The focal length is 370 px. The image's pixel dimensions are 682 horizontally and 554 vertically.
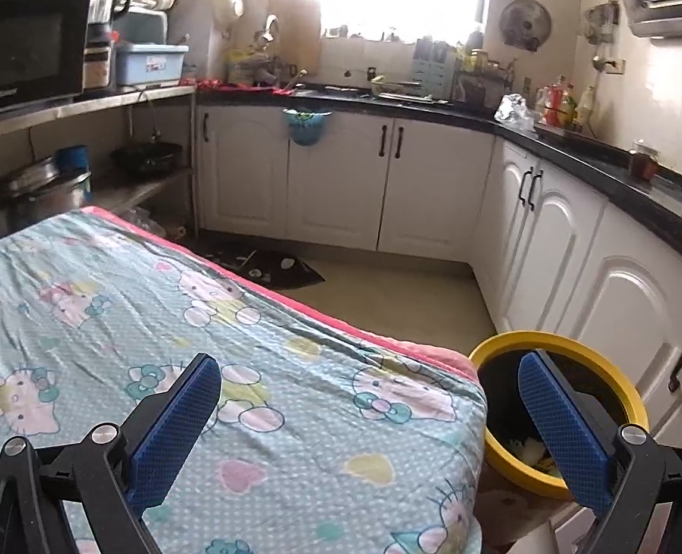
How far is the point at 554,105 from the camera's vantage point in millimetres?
1296

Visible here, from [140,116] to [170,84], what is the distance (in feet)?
0.968

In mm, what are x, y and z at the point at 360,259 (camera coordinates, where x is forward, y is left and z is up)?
(1649, -85, 81)

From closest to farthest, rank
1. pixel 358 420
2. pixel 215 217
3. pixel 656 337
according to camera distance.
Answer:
1. pixel 358 420
2. pixel 656 337
3. pixel 215 217

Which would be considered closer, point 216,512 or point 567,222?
point 216,512

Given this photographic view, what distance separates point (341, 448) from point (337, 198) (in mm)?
1326

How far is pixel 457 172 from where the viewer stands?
1.384 meters

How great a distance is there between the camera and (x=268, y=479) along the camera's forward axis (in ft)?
0.771

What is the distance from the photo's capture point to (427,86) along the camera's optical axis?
1659 mm

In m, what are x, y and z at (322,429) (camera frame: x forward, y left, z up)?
(0.282, 0.016, -0.125)

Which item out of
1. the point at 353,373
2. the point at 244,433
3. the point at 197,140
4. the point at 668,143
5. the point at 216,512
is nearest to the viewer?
the point at 216,512

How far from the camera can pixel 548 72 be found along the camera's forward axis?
152.0 centimetres

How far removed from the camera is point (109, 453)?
6.0 centimetres

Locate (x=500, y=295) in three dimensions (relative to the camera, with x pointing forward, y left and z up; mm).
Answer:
(1172, -541, -67)

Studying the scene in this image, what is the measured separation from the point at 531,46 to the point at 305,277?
168.2 centimetres

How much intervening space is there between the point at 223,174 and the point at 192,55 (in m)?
0.679

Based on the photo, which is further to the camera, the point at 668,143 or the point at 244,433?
the point at 668,143

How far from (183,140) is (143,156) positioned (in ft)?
0.822

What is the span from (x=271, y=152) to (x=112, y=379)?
1.300 meters

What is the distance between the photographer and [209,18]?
138.3 centimetres

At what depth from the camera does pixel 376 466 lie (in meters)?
0.253

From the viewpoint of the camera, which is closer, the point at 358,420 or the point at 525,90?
the point at 358,420

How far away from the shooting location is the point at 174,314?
37.4 cm
